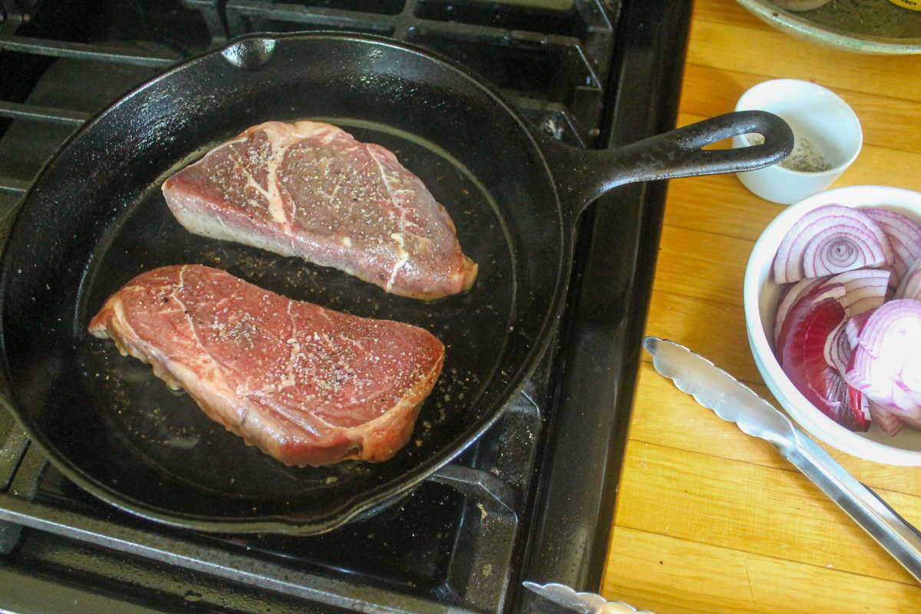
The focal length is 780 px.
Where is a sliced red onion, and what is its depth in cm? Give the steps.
Position in the image: (813, 360)
Opposite edges: (802, 298), (844, 426)
Span in the image = √((844 - 802)² + (426 - 298)²) = 135 px
Real span ≈ 6.0 cm
Distance from the camera = focal length · real span / span in the image = 780 · 6.0 / 135 = 34.7 cm
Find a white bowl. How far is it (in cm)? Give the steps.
Position in the image: (807, 128)
Opposite edges: (787, 203), (813, 83)
Span in the image = √((813 - 787)² + (203 - 83)²) = 123 px
Real span ≈ 6.7 cm
Distance from the camera = focal length · real span / span in the image = 780 · 6.7 / 123 = 42.5 cm
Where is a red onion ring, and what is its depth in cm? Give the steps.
Position in the image: (830, 244)
Opposite edges: (774, 257), (884, 233)
Span in the image = √((884 - 774)² + (257 - 233)²) = 113 px
Real span ≈ 5.2 cm
Distance from the camera = focal length · real span / span in the image = 780 · 5.2 / 113 = 35.9 cm
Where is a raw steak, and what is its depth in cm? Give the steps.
Position in the image: (277, 364)
Opposite edges: (103, 307), (418, 409)
Span in the image = √((418 - 103)² + (409 - 307)²) = 331 px
Real span ≈ 17.0 cm
Distance from the camera = focal length · real span / span in the image = 780 · 17.0 / 331 = 40.1 cm
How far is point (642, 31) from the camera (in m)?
0.505
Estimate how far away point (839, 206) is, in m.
0.362
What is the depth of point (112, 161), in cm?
44.9
